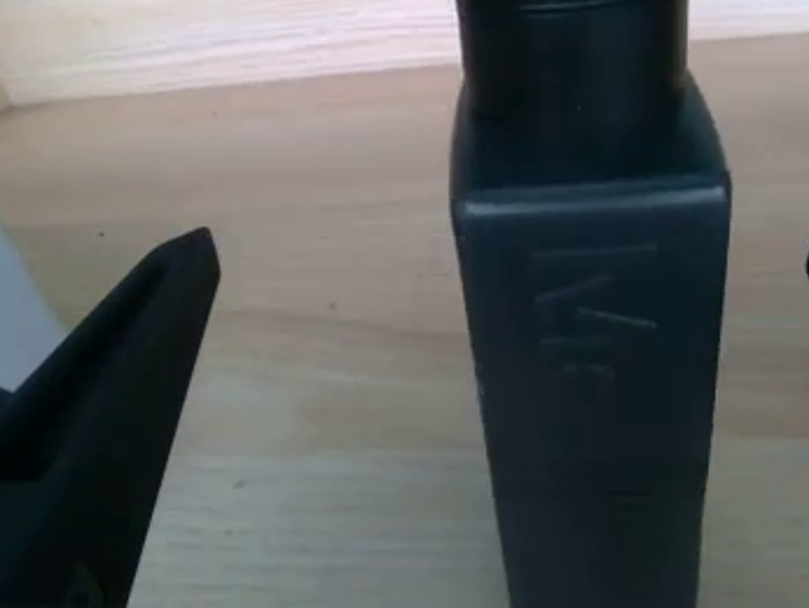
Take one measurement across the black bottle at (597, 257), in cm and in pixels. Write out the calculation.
True span ≈ 3.1 cm
Edges: (458, 261), (725, 254)
Span in pixels = √((725 - 458)² + (261 - 254)²) = 267 px
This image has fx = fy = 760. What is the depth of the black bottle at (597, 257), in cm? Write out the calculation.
Depth = focal length · true span / span in pixels = 760 · 3.1 / 267 = 8.8 cm
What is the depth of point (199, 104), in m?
0.419
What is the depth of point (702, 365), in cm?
9.8
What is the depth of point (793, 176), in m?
0.288
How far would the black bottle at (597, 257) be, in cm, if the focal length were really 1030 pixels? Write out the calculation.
Depth = focal length · true span / span in pixels = 1030 · 3.1 / 267 = 12.0 cm
